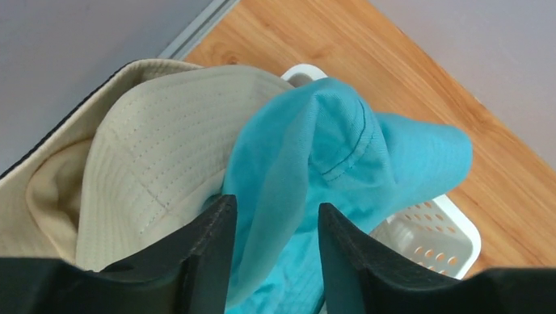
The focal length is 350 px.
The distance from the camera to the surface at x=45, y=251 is 19.4cm.
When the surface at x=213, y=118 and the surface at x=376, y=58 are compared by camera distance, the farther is the surface at x=376, y=58.
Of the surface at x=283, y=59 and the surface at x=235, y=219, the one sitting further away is the surface at x=283, y=59.
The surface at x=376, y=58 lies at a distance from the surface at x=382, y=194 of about 22.5cm.
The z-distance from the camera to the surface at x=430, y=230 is 31.1cm.
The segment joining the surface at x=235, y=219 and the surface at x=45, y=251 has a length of 13.0cm.
